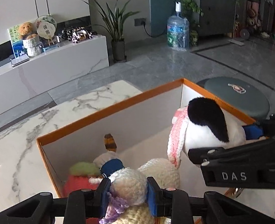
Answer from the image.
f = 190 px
The straight-line distance between the cream crochet doll at pixel (128, 188) and the red-and-green knitted toy at pixel (80, 172) is 133 mm.
The straight-line distance between the marble table at pixel (2, 145) and the point at (144, 74) is 1311 mm.
The straight-line distance between the point at (240, 126) and the point at (28, 180) is 363 mm.
The straight-line distance between the point at (197, 209) and the point at (114, 83) is 537 mm.
